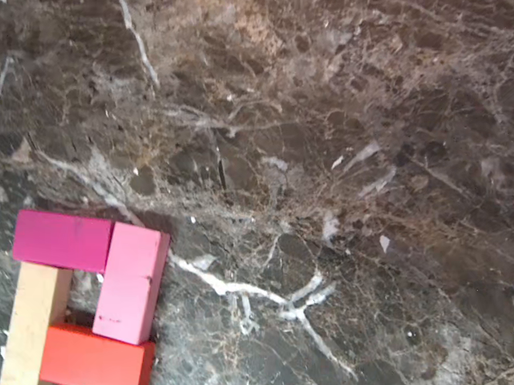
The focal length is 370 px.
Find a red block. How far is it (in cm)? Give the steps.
Position in the image: (91, 362)
Endpoints: (44, 351), (150, 374)
Apparent size = √((150 - 44)² + (374 - 351)²) = 108 px
Physical size ≈ 6.3 cm
Depth = focal length · physical size / apparent size = 370 · 6.3 / 108 = 21.6 cm
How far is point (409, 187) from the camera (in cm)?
20.2
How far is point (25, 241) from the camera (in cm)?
21.7
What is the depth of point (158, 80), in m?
0.226
